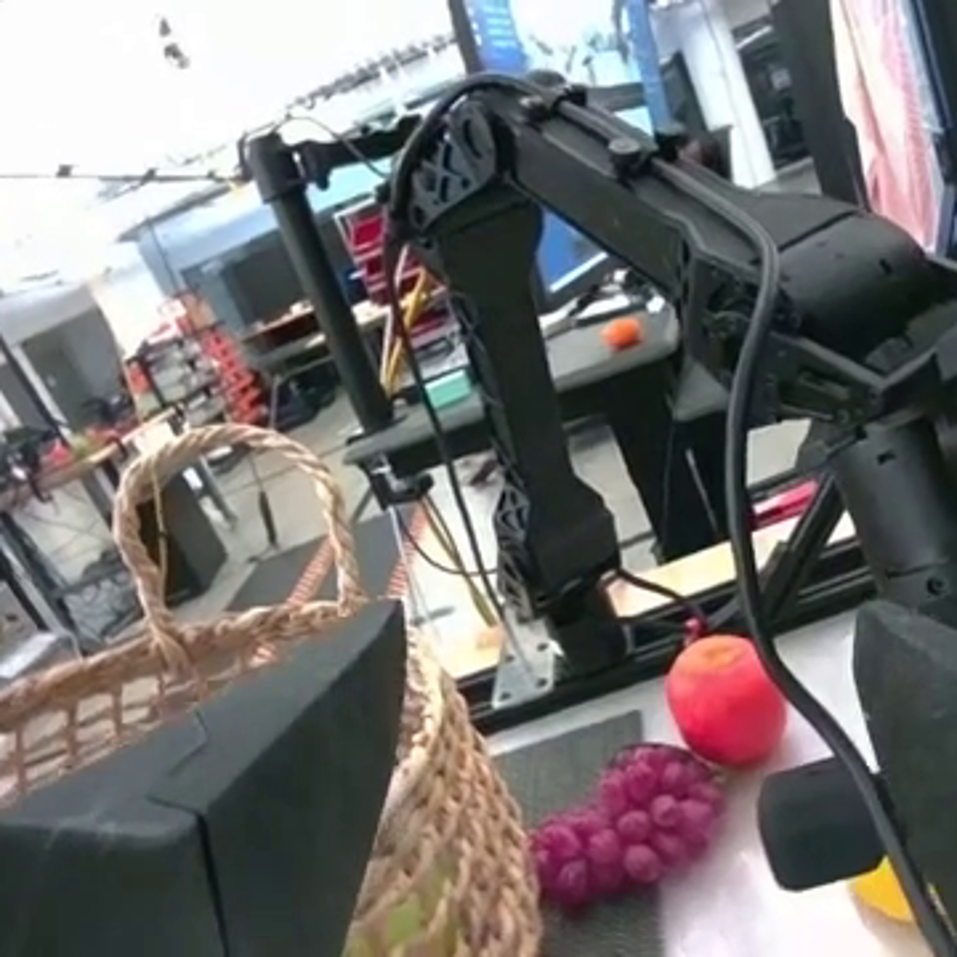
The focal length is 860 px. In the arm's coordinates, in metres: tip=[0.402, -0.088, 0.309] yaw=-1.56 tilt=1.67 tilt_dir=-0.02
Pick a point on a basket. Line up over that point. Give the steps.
Basket: at (450, 875)
Spot straight below the gripper: below the picture
Gap right in the picture ≈ -0.104 m
Gap up in the picture ≈ 0.167 m
Picture right, in the arm's axes = (cos(yaw), sin(yaw)) = (cos(-1.56), sin(-1.56)) = (0.011, -1.000)
Picture up, in the arm's axes = (-sin(yaw), cos(yaw)) = (1.000, 0.011)
Move = gap right · picture right + gap up · picture up = -0.104 · (0.011, -1.000) + 0.167 · (1.000, 0.011) = (0.166, 0.106) m
Target = tip + move = (0.402, -0.088) + (0.166, 0.106) = (0.568, 0.018) m
Distance to move = √(0.166² + 0.106²) = 0.197 m
Already lined up (within 0.02 m)? 0.197 ≥ 0.02, so no
